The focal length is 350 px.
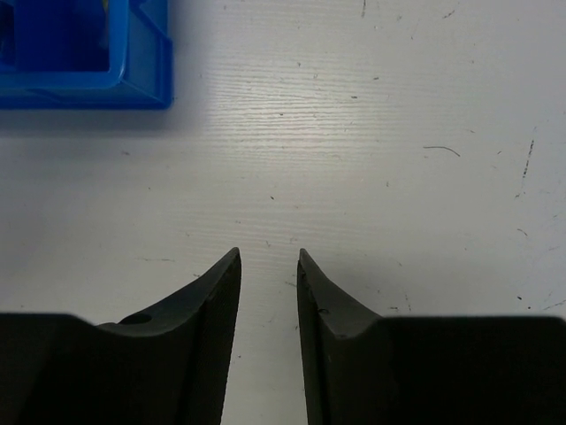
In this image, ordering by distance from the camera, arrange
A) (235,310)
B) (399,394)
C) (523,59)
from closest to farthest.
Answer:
1. (399,394)
2. (235,310)
3. (523,59)

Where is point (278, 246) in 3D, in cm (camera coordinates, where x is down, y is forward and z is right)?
(2.4, 29.0, -0.4)

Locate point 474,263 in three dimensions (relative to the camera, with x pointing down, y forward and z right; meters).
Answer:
(0.036, 0.275, 0.153)

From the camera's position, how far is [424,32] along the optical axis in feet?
0.86

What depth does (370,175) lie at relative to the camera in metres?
0.28

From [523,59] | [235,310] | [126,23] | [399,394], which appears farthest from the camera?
[523,59]

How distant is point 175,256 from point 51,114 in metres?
0.17

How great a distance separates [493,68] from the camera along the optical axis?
0.855 feet

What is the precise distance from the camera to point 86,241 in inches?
12.13

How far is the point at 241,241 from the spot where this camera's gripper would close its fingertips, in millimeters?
146

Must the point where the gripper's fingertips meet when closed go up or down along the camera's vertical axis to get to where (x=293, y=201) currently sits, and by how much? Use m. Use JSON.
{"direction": "up", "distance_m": 0.030}

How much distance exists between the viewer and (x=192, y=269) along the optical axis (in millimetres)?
300

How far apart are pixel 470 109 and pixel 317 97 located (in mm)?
118

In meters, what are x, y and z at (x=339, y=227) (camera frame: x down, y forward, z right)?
(0.008, 0.284, 0.046)

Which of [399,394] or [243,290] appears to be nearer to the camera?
[399,394]

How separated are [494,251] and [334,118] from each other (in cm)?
16.6

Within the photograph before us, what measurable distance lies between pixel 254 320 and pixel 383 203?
147 mm

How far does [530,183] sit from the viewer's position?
0.871ft

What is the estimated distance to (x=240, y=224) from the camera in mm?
292

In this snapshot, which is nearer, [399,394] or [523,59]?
[399,394]

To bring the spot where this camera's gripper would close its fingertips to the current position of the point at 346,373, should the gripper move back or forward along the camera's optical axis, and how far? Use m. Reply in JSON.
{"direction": "back", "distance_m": 0.097}

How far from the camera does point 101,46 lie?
0.28 metres

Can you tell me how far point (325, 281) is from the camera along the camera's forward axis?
0.10 m

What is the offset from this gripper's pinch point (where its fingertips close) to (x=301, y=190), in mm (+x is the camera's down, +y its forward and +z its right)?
(-39, 135, 21)

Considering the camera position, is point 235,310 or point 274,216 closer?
point 235,310

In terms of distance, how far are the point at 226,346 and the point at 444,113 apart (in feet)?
0.80

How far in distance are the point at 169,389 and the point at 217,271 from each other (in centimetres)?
5.7
